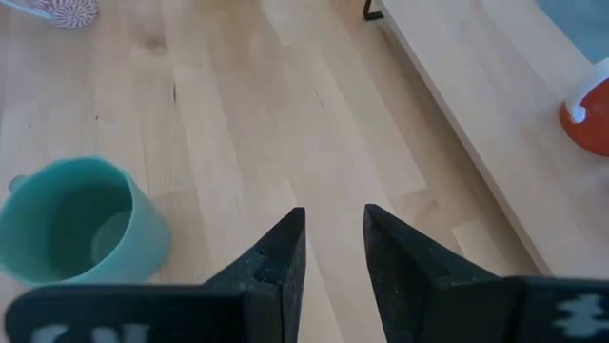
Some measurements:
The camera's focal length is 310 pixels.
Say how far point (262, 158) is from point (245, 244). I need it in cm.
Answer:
9.4 cm.
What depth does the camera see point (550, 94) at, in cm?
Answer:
33.8 cm.
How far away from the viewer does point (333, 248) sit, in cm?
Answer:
30.0 cm.
